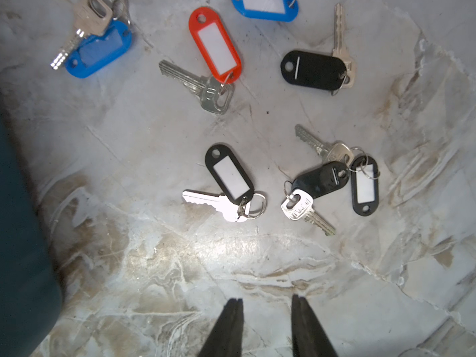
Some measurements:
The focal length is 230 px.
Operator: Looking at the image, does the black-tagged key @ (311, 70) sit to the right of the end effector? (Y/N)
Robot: Y.
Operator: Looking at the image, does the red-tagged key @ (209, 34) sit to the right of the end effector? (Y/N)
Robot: N.
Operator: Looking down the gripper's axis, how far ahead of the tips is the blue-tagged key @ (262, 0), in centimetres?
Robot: 11.6 cm.
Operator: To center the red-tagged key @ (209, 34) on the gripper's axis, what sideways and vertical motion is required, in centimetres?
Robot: Left 4.2 cm, then up 10.3 cm.
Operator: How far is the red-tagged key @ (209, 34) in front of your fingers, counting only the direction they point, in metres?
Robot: 0.116 m.
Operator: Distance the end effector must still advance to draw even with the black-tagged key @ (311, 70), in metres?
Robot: 0.117 m.
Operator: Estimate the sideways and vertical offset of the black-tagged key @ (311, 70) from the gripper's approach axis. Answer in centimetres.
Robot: Right 3.0 cm, then up 8.2 cm.
